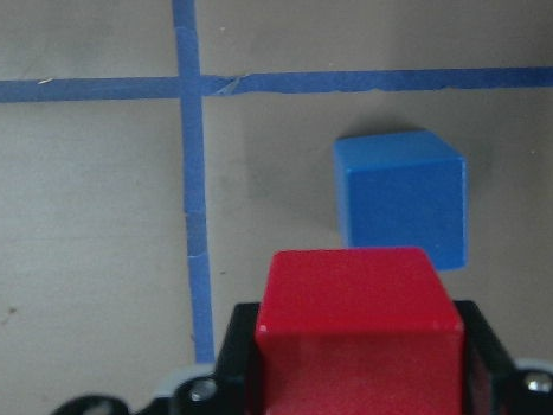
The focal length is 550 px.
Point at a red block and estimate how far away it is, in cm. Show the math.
Pixel: (359, 333)
Endpoints: (256, 332), (462, 332)
Size in pixels = 462 − 256 = 206 px
Real size ≈ 4.9 cm
Depth = focal length × real size / size in pixels = 550 × 4.9 / 206 = 13.1 cm
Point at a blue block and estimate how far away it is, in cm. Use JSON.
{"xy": [400, 180], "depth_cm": 21.8}
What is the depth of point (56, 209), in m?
0.261
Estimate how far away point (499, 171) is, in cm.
27.3
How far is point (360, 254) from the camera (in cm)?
16.8
